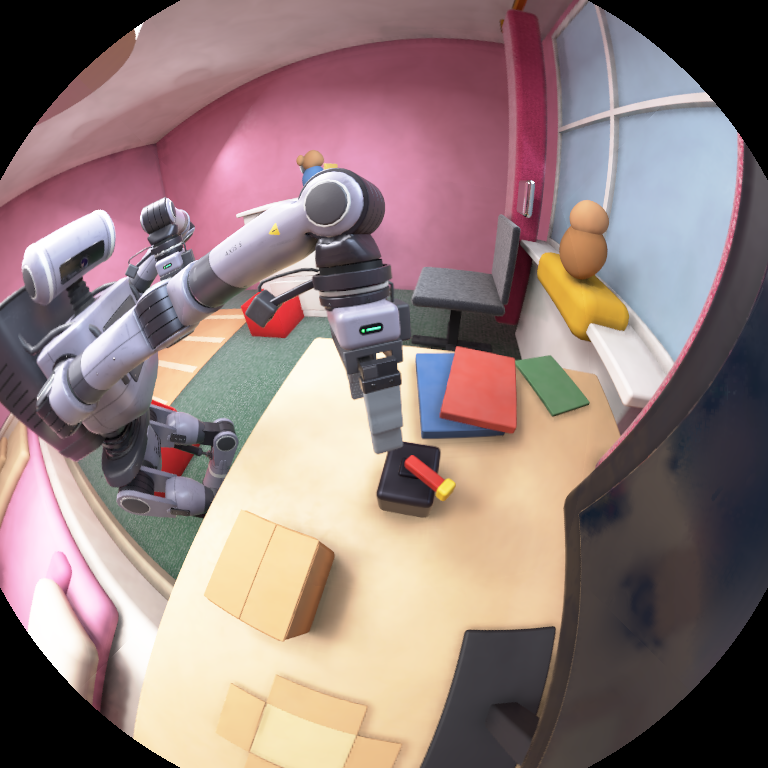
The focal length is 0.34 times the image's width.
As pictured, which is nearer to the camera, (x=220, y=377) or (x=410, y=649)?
(x=410, y=649)

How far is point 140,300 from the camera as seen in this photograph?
8.78 inches

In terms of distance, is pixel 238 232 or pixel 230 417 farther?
pixel 230 417

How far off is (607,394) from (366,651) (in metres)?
0.811

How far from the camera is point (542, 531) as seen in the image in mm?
315

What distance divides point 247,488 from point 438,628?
381 mm

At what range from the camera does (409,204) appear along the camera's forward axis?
2.009 m

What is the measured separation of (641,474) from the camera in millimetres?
103

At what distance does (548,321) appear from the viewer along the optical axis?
3.485 feet

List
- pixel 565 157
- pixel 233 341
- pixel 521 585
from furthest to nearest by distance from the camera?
pixel 233 341
pixel 565 157
pixel 521 585

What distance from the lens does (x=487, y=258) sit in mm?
2188

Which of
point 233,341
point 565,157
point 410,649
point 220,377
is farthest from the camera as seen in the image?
point 233,341

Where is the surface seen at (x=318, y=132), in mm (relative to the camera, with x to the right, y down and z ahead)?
(-614, -2358, 1592)

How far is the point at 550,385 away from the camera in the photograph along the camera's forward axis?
1.722 ft

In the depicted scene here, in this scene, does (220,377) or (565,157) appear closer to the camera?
(565,157)

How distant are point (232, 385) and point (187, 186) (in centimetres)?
300.6

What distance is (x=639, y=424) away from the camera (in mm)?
123

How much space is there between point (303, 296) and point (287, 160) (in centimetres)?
152.7

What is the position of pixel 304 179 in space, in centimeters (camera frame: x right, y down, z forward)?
(-61.7, -158.6, 153.3)

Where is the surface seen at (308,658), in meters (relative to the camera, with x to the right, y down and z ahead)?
(-0.101, 0.369, 0.201)

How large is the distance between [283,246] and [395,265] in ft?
8.387

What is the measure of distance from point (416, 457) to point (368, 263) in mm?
273

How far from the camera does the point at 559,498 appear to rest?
348 mm
